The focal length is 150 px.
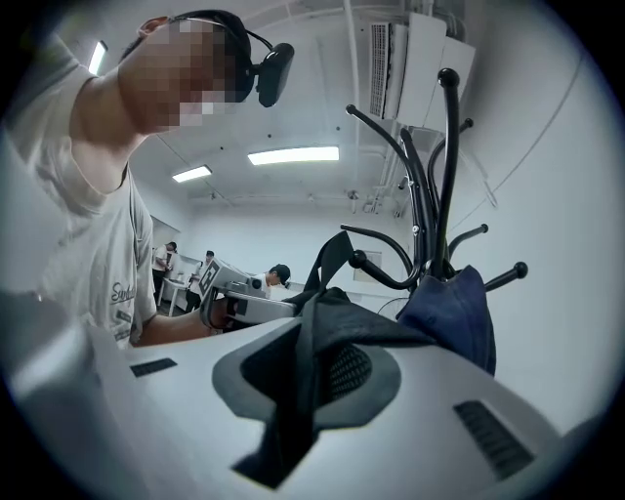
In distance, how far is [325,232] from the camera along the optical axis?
277.8cm

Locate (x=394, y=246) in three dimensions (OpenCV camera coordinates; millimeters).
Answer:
(144, -5, 242)

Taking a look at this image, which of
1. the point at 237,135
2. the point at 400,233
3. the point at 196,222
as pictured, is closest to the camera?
the point at 237,135

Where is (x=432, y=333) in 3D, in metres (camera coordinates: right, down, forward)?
(0.097, 0.069, 0.091)

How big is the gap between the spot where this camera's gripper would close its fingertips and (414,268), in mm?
171

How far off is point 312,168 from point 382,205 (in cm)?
143.4

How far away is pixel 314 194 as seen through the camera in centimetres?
270.5

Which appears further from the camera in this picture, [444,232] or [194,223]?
[194,223]

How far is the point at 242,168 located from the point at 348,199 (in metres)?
2.131

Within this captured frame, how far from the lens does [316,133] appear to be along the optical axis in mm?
1780

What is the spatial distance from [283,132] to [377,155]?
139.8cm

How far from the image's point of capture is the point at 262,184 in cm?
282.7

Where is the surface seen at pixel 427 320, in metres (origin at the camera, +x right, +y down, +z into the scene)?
(0.099, 0.062, 0.101)

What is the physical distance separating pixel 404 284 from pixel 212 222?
430.5 cm

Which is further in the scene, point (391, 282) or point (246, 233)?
point (246, 233)

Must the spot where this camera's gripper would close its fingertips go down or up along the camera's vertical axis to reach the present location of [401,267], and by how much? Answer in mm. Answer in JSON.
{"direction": "down", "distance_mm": 258}

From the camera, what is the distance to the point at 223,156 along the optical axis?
2.283 meters

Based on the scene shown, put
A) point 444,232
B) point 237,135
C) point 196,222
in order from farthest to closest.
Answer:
1. point 196,222
2. point 237,135
3. point 444,232

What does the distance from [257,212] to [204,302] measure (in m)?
3.353

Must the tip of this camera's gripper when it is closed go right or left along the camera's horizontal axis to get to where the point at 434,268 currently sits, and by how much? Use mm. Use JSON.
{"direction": "right", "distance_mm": 162}

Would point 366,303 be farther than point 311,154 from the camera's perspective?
Yes

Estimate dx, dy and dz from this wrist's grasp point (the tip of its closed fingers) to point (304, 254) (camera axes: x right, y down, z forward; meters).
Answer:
(-0.149, 0.043, 2.614)

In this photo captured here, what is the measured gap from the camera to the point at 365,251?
2547 mm

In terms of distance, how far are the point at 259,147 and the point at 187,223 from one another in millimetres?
3336

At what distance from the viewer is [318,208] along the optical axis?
2.966 meters

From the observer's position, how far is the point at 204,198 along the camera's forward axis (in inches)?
134.74

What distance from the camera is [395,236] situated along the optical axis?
252.3 cm
